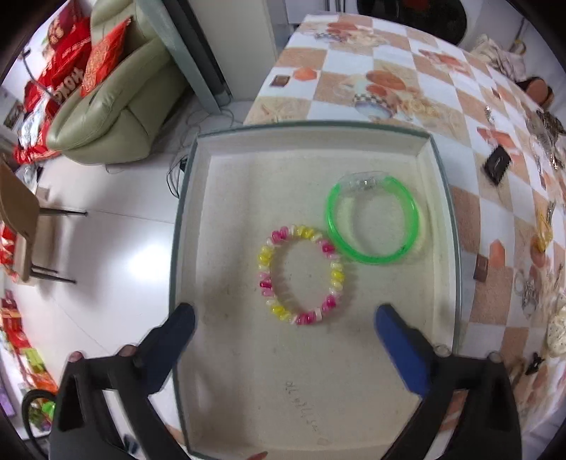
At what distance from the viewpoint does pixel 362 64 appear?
0.209 metres

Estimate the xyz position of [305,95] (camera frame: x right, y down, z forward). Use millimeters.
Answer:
(23, -164, 205)

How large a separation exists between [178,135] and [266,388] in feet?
3.795

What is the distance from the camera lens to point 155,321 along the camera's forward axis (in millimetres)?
774

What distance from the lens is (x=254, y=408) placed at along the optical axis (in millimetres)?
146

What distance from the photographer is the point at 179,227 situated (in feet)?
0.503

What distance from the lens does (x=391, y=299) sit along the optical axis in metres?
0.153

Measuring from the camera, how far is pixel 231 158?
0.195 meters

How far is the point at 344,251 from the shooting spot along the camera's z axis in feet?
0.522

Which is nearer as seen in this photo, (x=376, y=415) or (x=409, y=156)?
(x=376, y=415)

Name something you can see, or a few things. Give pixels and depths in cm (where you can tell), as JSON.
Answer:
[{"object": "green bangle", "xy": [373, 219]}, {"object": "tray", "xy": [439, 198], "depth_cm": 14.5}]

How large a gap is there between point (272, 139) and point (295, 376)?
198 millimetres

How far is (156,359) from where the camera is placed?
6.6 cm

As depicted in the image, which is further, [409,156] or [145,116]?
[145,116]

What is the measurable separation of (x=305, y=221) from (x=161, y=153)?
1086mm

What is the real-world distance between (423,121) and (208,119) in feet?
3.375

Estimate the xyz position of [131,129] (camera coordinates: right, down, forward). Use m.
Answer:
(-0.575, -0.420, 0.585)

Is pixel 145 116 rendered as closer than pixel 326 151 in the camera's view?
No
